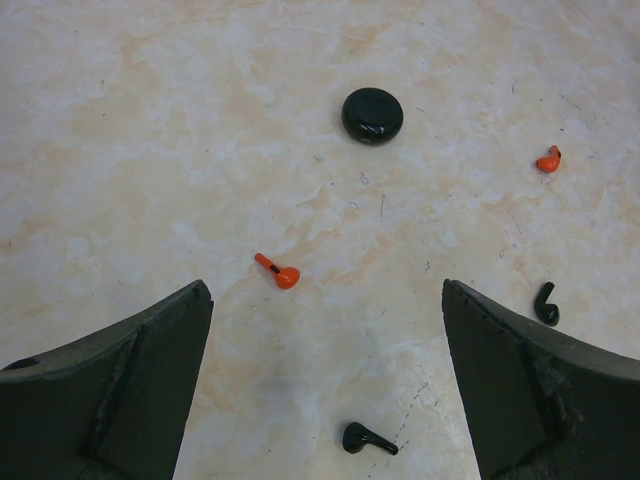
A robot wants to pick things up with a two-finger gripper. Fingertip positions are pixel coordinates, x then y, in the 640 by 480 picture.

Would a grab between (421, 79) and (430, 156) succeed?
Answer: No

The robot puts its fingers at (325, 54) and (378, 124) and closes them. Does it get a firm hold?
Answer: No

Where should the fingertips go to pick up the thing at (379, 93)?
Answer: [[328, 108], [411, 137]]

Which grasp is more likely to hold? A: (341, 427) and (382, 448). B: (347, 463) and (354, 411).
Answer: B

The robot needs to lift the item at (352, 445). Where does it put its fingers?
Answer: [[360, 463], [362, 413]]

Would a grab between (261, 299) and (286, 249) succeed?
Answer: Yes

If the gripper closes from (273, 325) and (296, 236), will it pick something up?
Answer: Yes

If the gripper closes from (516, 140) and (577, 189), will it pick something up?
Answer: Yes

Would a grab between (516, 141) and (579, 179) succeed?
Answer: Yes

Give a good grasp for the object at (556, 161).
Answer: [[519, 158], [572, 169]]

